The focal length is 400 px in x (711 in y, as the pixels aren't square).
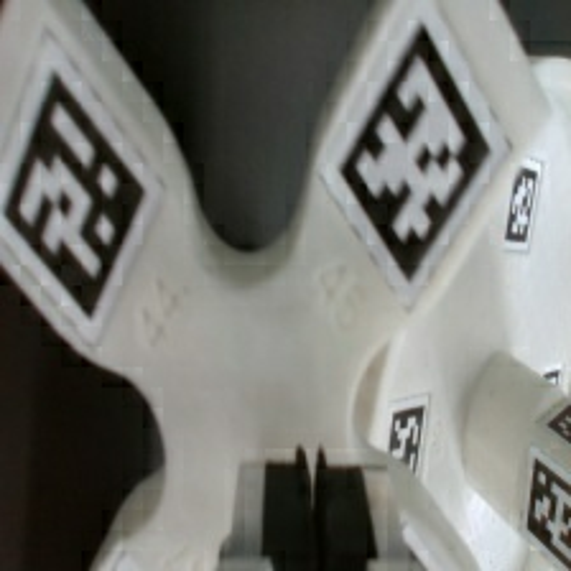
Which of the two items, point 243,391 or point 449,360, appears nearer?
point 243,391

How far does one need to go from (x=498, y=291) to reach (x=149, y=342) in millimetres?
180

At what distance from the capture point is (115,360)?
70 millimetres

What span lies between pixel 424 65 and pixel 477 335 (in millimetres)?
153

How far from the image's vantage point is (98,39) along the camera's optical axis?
74mm

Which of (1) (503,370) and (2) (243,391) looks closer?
(2) (243,391)

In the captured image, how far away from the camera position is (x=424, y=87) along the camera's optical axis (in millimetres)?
62

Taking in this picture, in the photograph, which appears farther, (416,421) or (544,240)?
(544,240)

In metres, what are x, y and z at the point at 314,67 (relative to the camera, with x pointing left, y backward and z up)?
(-0.008, -0.125, 0.037)

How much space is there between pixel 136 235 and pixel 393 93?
4.3 cm

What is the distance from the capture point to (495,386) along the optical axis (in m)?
0.195

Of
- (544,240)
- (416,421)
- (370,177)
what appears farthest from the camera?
(544,240)

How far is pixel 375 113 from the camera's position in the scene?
6.3cm

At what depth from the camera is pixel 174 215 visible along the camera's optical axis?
0.066m

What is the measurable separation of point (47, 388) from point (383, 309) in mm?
83

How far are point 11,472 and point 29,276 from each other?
0.131 ft

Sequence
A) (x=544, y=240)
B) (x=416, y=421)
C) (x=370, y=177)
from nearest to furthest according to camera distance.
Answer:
1. (x=370, y=177)
2. (x=416, y=421)
3. (x=544, y=240)

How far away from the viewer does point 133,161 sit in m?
0.067

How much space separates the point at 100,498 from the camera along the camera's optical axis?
0.363 feet

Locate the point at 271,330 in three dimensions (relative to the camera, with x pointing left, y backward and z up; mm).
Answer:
(3, -70, -5)

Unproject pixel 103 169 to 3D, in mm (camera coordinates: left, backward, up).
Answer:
(32, -70, 11)

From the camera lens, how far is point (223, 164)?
0.114 m

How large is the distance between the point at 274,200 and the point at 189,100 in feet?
0.100
